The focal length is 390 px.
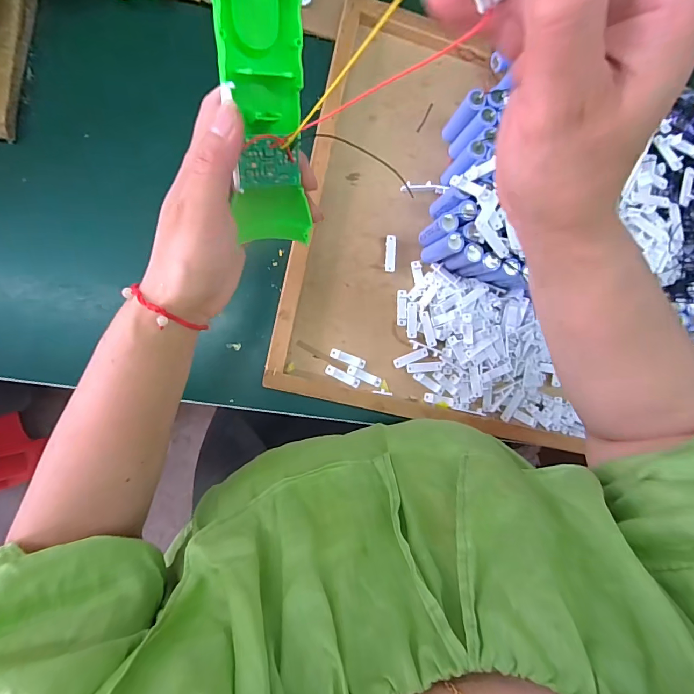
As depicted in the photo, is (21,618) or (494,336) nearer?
(21,618)

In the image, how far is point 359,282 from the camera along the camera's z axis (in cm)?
40.4

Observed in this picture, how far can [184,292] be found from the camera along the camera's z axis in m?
0.212

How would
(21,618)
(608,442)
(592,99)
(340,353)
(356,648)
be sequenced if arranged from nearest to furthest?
(592,99) < (356,648) < (21,618) < (608,442) < (340,353)

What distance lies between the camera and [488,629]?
0.174 m

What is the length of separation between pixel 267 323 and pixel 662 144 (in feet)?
1.366

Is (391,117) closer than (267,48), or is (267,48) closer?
(267,48)

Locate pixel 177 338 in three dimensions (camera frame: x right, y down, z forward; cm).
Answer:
(-10.4, -0.5, 23.5)

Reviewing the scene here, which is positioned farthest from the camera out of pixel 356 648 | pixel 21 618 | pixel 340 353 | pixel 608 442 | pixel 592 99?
pixel 340 353

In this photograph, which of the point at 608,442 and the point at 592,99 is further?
the point at 608,442

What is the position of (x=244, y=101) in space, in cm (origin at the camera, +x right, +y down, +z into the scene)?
(-5.7, -13.5, 21.7)

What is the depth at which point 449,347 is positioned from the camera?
40.9 centimetres

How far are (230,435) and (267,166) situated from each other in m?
0.373

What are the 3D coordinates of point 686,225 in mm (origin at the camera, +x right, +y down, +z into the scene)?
(327, -117, 376)

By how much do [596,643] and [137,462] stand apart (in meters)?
0.271

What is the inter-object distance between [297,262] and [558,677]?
342 millimetres

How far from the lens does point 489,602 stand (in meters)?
0.185

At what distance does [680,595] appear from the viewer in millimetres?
180

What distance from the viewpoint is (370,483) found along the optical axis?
0.269 m

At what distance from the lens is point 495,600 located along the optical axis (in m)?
0.186

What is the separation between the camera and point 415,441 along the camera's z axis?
30.2 cm

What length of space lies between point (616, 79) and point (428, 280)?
0.276 meters

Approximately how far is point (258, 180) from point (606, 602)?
0.283 metres
